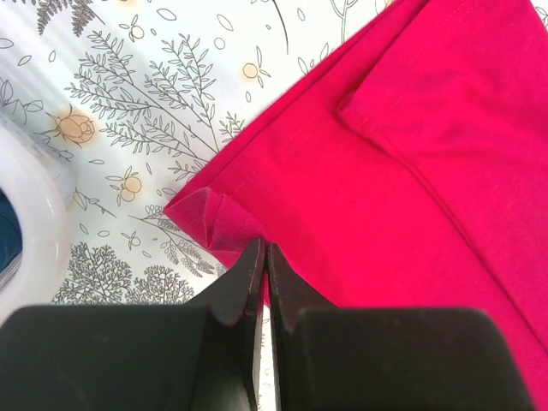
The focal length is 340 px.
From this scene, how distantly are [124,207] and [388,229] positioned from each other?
0.550 ft

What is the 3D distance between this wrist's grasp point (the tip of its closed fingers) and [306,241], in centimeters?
7.5

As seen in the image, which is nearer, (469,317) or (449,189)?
(469,317)

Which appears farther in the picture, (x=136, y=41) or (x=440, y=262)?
(x=440, y=262)

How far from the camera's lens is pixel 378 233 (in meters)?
0.218

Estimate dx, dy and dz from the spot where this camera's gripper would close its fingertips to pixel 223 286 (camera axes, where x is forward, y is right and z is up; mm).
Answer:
(-56, -11, -4)

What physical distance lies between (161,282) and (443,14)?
237 mm

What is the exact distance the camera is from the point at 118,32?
0.183 metres

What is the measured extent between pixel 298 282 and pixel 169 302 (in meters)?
0.154

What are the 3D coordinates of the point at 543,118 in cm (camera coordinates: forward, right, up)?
(20.9, 17.4, 5.7)

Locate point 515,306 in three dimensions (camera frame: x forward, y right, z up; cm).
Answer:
(24.1, 18.0, -7.1)

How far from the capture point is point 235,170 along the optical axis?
0.679 ft

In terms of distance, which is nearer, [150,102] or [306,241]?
[150,102]

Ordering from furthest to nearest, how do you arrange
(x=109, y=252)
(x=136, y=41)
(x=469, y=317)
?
(x=109, y=252)
(x=136, y=41)
(x=469, y=317)

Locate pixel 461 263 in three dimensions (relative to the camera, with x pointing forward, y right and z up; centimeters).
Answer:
(23.0, 13.4, -3.8)

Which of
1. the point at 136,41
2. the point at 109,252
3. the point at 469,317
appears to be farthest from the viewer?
the point at 109,252

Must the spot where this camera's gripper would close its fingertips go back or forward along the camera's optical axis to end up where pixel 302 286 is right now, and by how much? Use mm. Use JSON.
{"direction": "back", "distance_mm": 56}

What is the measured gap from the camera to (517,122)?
210 mm

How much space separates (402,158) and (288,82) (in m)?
0.084

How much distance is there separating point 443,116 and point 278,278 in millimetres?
170

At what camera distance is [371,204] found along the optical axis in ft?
0.704

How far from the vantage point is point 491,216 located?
0.224 metres

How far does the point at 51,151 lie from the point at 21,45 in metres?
0.058

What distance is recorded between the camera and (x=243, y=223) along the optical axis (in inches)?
6.37

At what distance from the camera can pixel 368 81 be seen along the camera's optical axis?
191 millimetres

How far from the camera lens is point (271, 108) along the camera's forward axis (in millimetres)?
200

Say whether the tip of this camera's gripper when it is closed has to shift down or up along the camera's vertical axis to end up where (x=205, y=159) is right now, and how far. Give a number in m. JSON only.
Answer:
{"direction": "up", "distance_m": 0.048}
